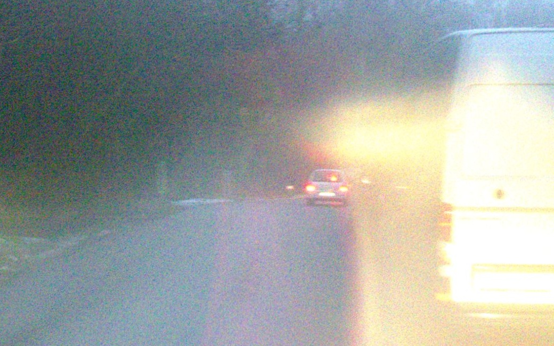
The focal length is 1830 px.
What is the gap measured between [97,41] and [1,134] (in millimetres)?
7878

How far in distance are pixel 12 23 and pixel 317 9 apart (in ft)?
49.4

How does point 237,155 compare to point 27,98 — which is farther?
point 237,155

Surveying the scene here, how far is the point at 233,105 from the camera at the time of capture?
2879 inches

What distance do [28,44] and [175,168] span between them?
120ft

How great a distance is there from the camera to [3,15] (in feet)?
117

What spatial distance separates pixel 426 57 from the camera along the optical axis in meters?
12.9

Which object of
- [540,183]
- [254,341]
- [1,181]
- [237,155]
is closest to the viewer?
[540,183]

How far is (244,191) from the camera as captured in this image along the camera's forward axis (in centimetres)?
7411

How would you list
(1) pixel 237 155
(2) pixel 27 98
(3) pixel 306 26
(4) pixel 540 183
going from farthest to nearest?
(1) pixel 237 155
(3) pixel 306 26
(2) pixel 27 98
(4) pixel 540 183

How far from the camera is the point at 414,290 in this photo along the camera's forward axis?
1299 centimetres

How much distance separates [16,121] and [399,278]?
2416 centimetres

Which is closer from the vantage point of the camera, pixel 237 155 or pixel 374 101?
pixel 374 101

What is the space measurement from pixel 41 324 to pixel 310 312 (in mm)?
3444

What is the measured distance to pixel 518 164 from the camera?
42.6 ft

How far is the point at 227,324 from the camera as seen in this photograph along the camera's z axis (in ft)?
58.0

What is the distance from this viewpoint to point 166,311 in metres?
18.0

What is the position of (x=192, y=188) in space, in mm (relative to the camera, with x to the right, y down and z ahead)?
(-3377, 627, 72751)

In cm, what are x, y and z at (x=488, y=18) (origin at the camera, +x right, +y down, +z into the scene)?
(150, -109, 1305)

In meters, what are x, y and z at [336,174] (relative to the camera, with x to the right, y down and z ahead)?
(2.26, 0.06, 69.41)

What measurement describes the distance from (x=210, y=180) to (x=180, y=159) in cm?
145

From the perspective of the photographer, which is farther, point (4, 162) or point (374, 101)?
point (4, 162)

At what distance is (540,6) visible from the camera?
13.0m
